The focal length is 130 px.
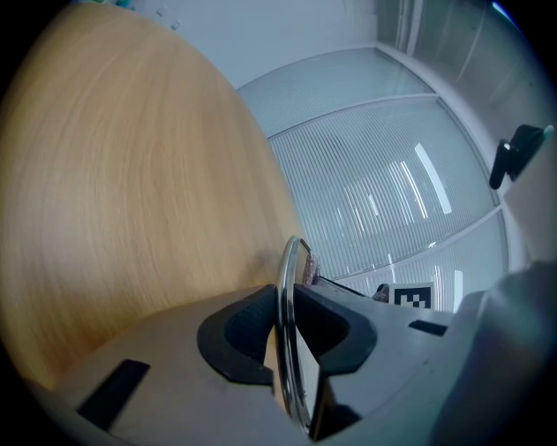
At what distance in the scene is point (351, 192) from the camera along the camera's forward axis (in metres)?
0.69

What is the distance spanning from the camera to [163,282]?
73 mm

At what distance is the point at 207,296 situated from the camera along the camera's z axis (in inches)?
4.06

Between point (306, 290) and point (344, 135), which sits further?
point (344, 135)

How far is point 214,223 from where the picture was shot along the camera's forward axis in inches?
5.57

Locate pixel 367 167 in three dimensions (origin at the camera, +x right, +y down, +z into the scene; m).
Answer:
(0.521, -0.325, 0.659)

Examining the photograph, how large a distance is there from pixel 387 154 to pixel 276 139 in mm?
757

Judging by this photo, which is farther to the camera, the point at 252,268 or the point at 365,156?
the point at 365,156

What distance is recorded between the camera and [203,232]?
122 mm

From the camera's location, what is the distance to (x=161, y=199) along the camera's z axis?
3.46 inches

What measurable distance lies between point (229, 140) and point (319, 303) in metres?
0.29

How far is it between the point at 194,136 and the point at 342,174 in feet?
2.52

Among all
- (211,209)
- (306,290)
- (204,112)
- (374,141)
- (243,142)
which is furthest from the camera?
(374,141)

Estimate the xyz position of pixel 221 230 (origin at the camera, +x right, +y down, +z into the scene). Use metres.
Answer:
(-0.067, 0.008, 0.148)

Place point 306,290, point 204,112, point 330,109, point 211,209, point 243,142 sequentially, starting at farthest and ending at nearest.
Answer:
point 330,109, point 243,142, point 204,112, point 211,209, point 306,290

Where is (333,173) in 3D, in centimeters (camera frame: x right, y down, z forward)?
(32.5, -29.4, 73.0)

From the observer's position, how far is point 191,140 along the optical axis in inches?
5.13

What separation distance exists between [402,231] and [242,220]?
81.5cm

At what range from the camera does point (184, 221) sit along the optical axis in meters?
0.10

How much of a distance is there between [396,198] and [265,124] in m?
1.08

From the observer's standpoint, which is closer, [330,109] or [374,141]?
[374,141]

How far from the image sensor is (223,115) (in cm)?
22.5

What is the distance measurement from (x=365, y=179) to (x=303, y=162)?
396mm
